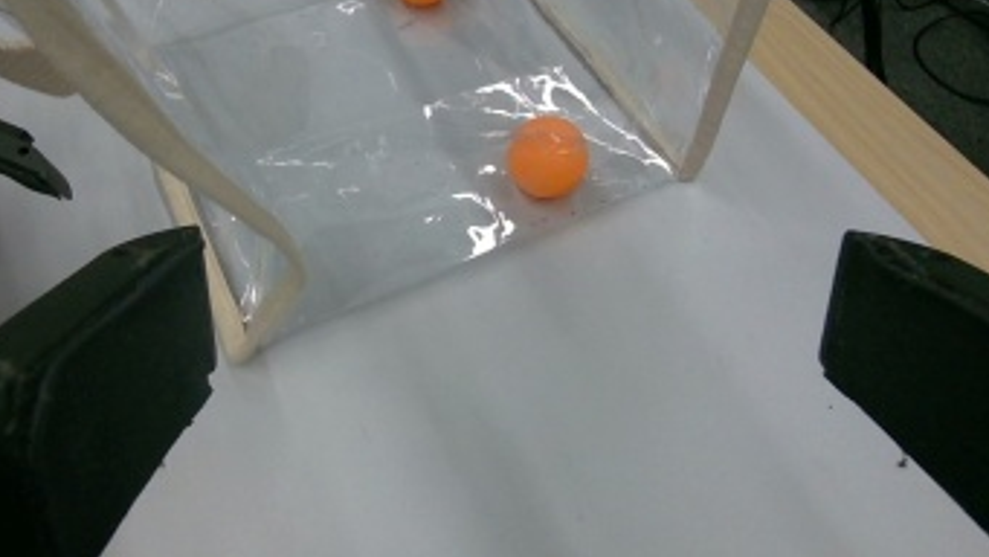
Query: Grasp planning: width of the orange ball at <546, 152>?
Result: 1.5 inches
